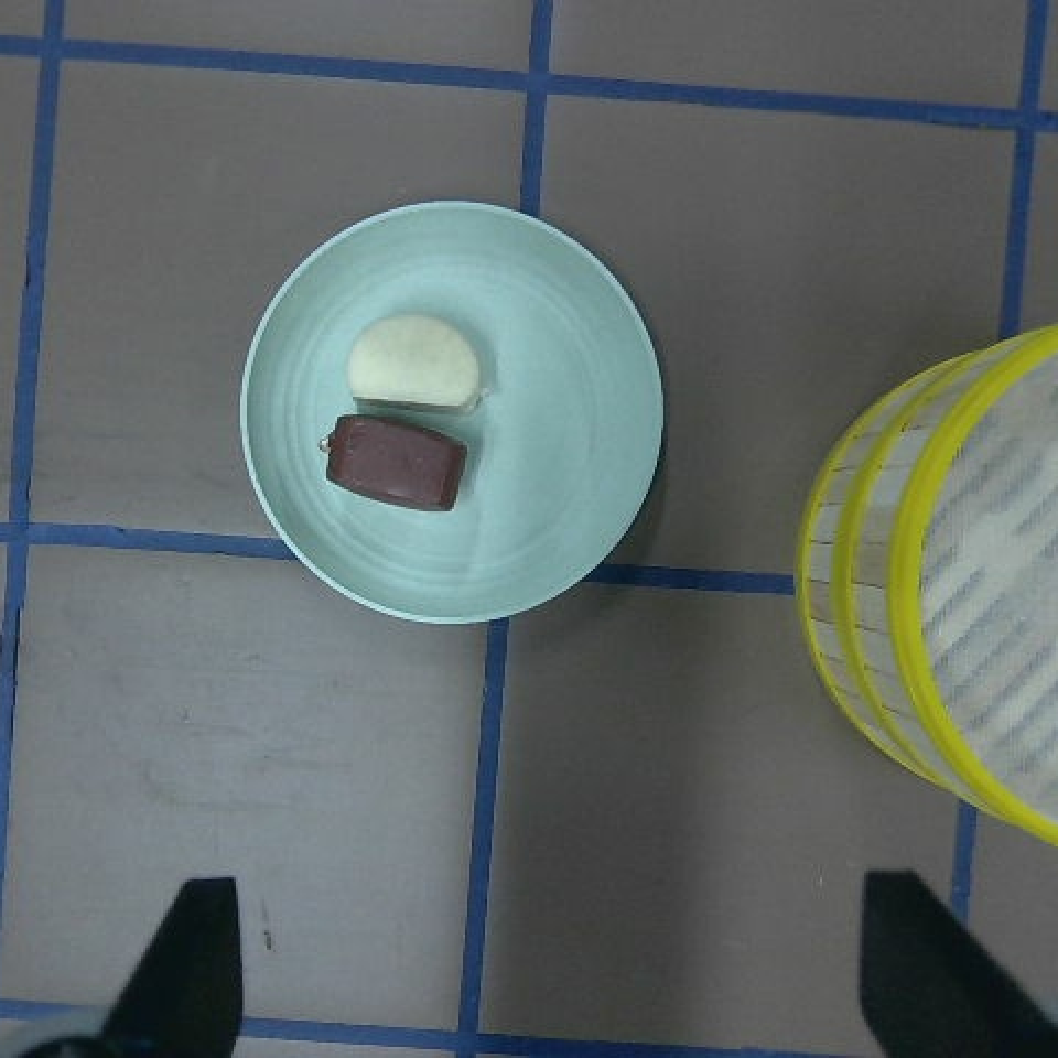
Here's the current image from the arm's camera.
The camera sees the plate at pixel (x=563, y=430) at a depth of 50.9 centimetres.
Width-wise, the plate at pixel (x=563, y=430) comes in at 20.1 centimetres.
